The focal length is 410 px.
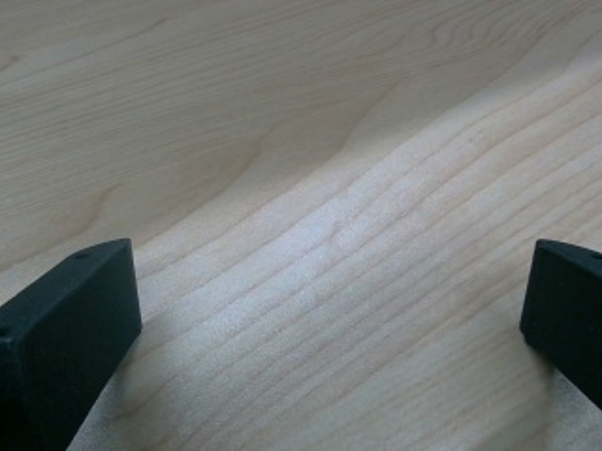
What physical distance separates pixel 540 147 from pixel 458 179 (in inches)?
1.80

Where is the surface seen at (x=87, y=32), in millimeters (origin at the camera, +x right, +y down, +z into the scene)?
(-121, -109, 227)

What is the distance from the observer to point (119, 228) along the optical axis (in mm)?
146

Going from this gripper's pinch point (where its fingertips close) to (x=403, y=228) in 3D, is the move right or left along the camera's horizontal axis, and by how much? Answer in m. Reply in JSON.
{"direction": "right", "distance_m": 0.030}

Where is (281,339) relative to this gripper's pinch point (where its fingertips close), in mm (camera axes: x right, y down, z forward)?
(-14, 27, 9)

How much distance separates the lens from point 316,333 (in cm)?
12.4

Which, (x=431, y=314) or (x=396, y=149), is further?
(x=396, y=149)

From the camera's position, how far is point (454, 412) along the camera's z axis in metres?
0.112

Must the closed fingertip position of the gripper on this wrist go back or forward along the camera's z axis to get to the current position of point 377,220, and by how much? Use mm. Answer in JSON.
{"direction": "forward", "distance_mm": 37}

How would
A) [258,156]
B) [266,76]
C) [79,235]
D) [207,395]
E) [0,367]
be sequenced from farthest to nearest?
[266,76], [258,156], [79,235], [207,395], [0,367]

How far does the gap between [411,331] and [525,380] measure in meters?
0.034

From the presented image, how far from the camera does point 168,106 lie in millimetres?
188

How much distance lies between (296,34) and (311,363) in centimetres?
18.6

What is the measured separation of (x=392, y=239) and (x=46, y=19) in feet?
0.781

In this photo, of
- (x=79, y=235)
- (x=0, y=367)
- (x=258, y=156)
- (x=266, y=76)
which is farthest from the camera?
(x=266, y=76)

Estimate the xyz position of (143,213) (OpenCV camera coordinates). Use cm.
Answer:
(-5.8, -0.5, 15.0)

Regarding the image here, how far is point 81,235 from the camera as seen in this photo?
14.3cm

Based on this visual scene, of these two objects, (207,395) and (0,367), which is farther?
(207,395)

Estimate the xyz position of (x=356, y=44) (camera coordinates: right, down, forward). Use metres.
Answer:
(0.031, -0.100, 0.225)

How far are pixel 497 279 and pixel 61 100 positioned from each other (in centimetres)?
20.1

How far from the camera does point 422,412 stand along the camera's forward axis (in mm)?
112

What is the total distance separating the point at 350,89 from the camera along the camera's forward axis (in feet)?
0.654

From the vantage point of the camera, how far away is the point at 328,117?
0.186m

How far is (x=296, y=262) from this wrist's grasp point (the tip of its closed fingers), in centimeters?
2.7

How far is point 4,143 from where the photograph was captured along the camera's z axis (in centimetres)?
17.0

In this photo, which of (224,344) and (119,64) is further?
(119,64)

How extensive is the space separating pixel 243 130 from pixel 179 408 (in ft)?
0.377
